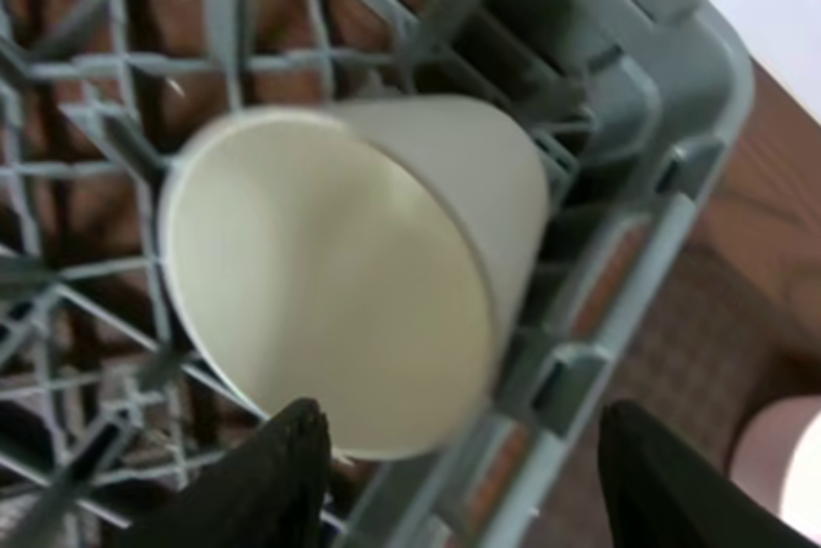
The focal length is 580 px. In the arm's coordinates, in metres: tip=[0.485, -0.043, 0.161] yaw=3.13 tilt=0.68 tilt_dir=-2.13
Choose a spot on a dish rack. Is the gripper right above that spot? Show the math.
Dish rack: at (89, 31)
Spot straight below the gripper: (309, 348)
Gap right in the picture ≈ -0.088 m
Gap up in the picture ≈ 0.122 m
Picture right, in the arm's axes = (cos(yaw), sin(yaw)) = (cos(3.13), sin(3.13)) = (-1.000, 0.012)
Picture up, in the arm's axes = (-sin(yaw), cos(yaw)) = (-0.012, -1.000)
Move = gap right × picture right + gap up × picture up = -0.088 × (-1.000, 0.012) + 0.122 × (-0.012, -1.000) = (0.087, -0.123) m
New position = tip + move = (0.485, -0.043) + (0.087, -0.123) = (0.572, -0.166) m
Length of the move = √(0.087² + (-0.123)²) = 0.151 m
Lined up (within 0.02 m)? 0.151 ≥ 0.02, so no
